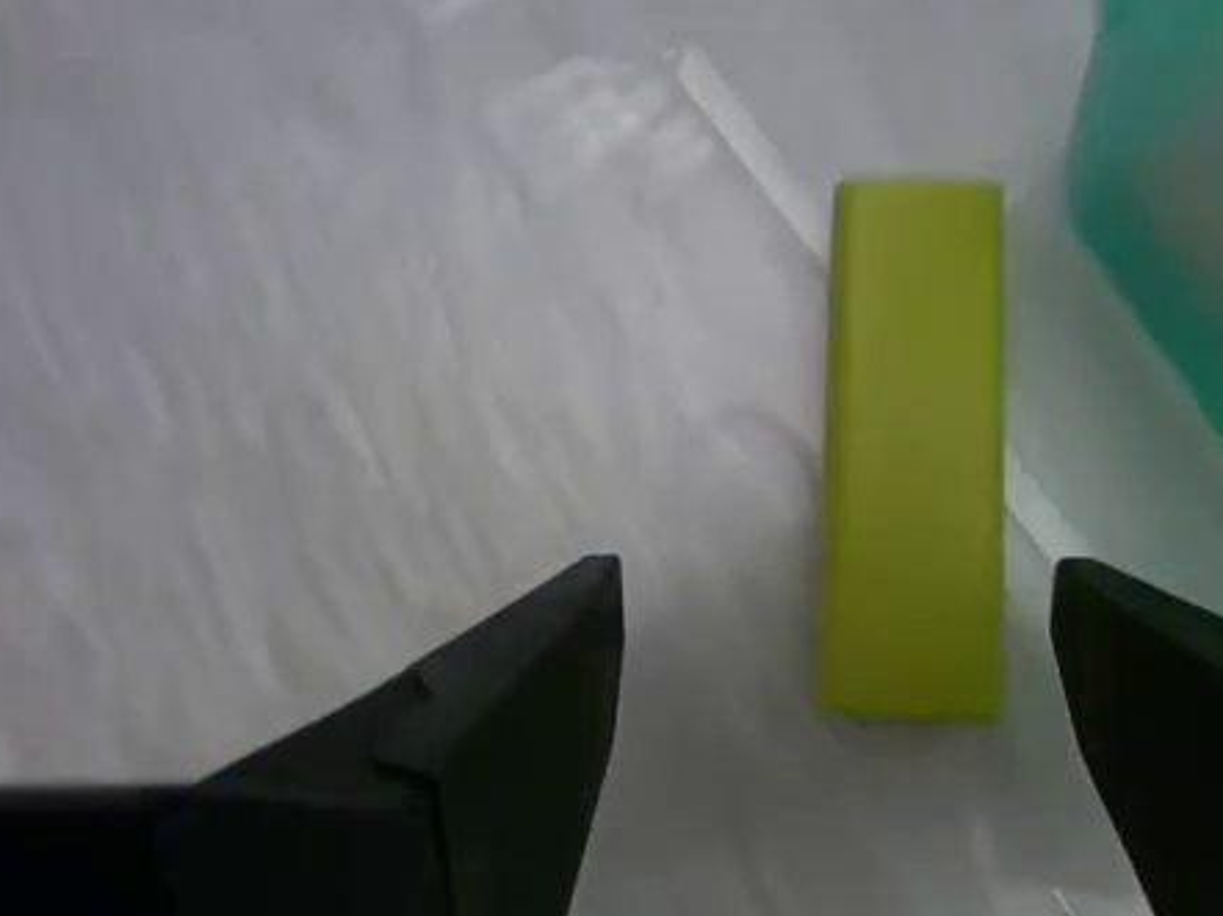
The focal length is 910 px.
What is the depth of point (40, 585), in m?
0.148
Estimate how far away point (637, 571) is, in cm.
14.1
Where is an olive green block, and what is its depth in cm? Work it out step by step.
Position in the image: (917, 441)
Edge pixels: (911, 181), (911, 715)
Apparent span = 715 − 181 = 534 px
Actual span ≈ 7.6 cm
Depth = focal length × actual span / apparent span = 910 × 7.6 / 534 = 13.0 cm
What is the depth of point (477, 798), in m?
0.062
